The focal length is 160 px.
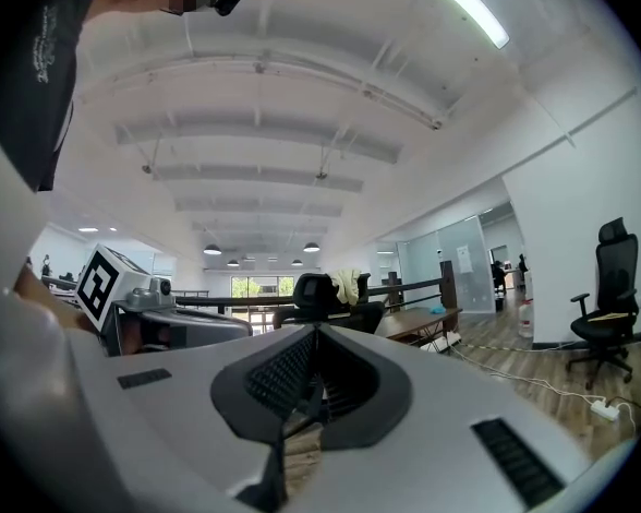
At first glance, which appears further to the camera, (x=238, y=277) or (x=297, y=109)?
(x=238, y=277)

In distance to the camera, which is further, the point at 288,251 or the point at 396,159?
the point at 288,251

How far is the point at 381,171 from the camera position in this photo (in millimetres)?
3705

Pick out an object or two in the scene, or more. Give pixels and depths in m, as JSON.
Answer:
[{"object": "garment", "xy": [347, 284], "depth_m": 0.530}, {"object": "chair", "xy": [311, 293], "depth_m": 0.677}]

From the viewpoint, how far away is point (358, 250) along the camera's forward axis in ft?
17.077

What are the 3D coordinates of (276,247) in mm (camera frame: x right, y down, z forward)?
(-1835, -375, 6706)

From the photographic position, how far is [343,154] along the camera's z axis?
301.2cm

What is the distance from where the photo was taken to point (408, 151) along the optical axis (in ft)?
9.232

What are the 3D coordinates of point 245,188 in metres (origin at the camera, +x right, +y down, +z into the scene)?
(-1.996, -1.796, 3.952)

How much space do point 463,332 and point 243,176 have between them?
559.3 centimetres

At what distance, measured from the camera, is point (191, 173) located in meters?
3.083

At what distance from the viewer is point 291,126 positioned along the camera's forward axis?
2.365 m

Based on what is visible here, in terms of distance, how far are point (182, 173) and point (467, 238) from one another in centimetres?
722.3

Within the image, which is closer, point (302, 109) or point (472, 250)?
point (302, 109)

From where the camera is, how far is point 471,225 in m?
3.149

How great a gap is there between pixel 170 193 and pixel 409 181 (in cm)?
612.0

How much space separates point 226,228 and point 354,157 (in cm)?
480.1

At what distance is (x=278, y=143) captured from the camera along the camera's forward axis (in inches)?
108.59
